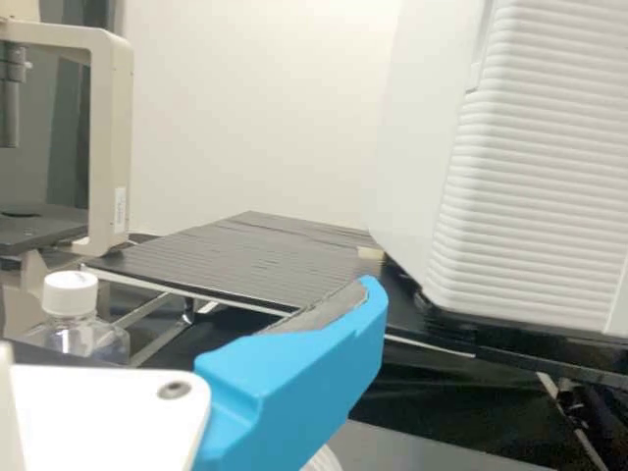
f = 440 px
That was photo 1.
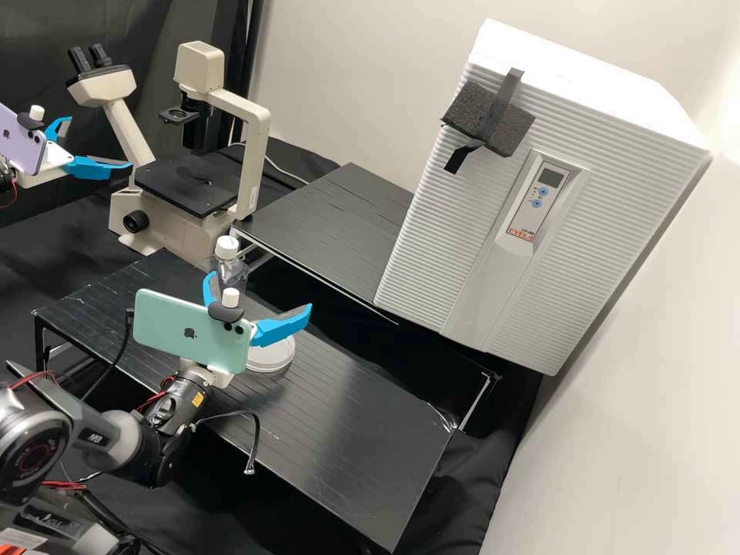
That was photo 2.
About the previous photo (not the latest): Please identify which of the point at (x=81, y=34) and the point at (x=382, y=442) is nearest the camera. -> The point at (x=382, y=442).
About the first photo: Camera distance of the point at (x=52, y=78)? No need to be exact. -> 112 centimetres.
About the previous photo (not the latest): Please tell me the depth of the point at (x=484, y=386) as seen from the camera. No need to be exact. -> 68 centimetres.
